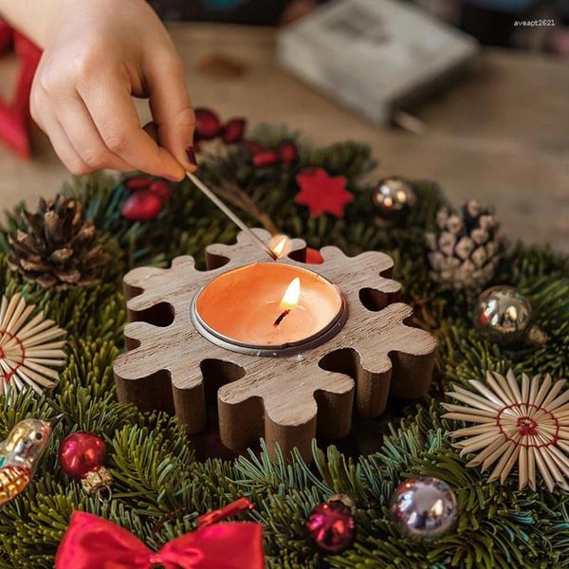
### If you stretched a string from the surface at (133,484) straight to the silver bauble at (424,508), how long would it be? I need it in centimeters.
10.8 cm.

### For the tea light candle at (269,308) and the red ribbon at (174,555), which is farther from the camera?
The tea light candle.

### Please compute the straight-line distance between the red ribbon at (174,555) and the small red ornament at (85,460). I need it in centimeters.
5.5 cm.

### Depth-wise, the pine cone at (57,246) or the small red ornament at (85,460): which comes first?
The small red ornament.

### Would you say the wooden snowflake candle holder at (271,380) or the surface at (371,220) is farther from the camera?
The surface at (371,220).

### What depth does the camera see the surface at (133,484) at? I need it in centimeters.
48.4 cm.

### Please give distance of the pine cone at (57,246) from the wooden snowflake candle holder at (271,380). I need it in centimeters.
12.8 cm.

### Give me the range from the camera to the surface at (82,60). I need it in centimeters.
51.5 cm.

